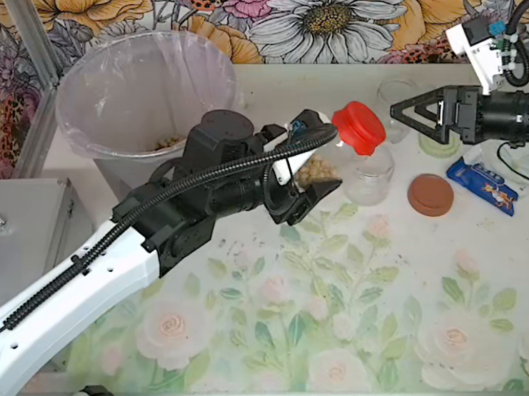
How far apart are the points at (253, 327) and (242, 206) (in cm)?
34.1
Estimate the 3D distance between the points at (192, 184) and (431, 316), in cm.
59.2
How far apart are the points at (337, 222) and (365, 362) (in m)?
0.244
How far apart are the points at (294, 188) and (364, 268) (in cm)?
36.8
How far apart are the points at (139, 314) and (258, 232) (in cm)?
24.0
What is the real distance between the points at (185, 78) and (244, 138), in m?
0.401
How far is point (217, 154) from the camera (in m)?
0.550
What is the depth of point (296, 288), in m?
0.910
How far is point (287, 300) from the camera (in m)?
0.898
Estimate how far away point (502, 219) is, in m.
0.995
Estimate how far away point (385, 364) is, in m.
0.834
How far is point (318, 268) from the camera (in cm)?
93.3
